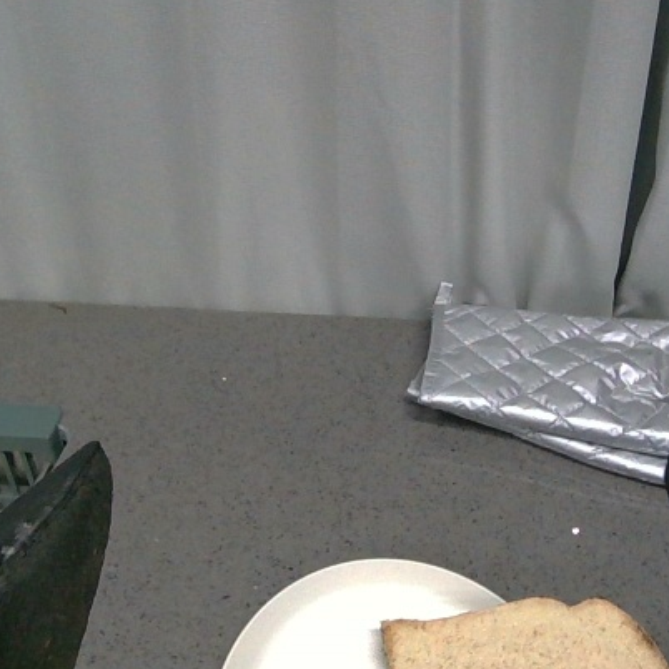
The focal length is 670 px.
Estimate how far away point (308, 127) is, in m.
0.567
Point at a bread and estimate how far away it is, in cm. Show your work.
Position in the image: (531, 659)
Endpoints: (386, 661), (664, 661)
Size in pixels = 664 - 386 = 278 px
Physical size ≈ 13.9 cm
Distance = focal length * physical size / size in pixels = 670 * 13.9 / 278 = 33.5 cm
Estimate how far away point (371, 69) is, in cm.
53.8
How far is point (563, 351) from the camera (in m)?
0.556
